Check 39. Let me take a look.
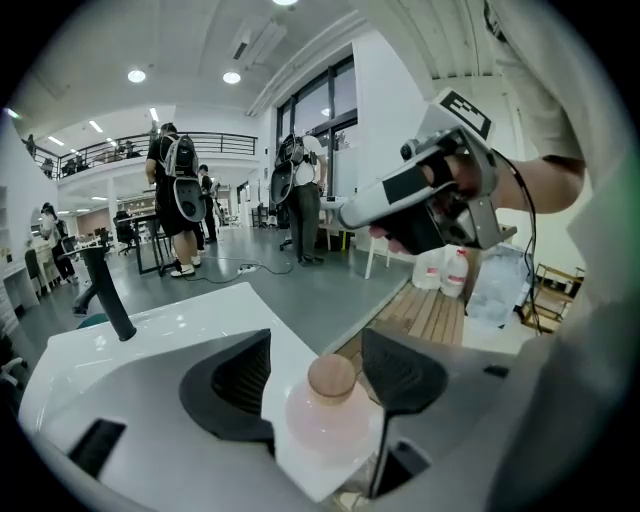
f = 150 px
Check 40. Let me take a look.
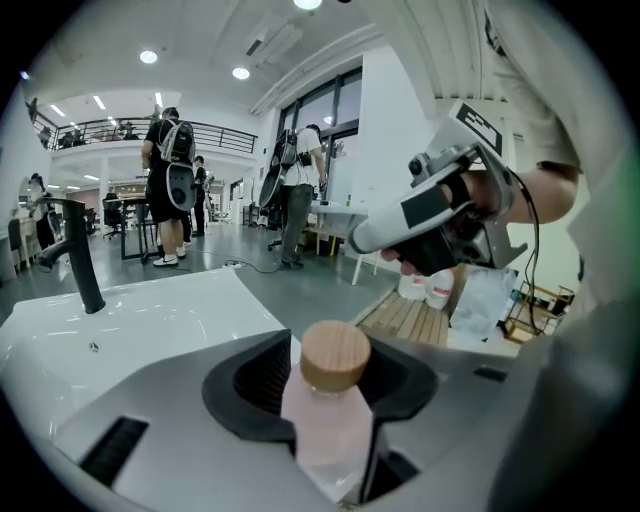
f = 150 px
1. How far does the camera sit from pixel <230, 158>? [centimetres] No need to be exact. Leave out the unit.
444
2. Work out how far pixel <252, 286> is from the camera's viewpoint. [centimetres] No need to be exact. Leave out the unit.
125
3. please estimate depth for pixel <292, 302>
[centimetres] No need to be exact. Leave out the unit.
112
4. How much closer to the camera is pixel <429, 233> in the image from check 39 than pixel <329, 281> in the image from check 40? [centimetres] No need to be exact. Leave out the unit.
143
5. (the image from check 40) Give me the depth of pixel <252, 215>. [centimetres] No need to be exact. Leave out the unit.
513
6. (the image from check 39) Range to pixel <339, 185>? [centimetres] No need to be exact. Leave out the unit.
331
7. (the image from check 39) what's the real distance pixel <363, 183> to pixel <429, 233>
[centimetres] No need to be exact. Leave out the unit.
269
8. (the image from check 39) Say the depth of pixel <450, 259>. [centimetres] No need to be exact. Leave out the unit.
145
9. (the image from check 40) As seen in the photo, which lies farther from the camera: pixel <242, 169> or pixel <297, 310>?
pixel <242, 169>
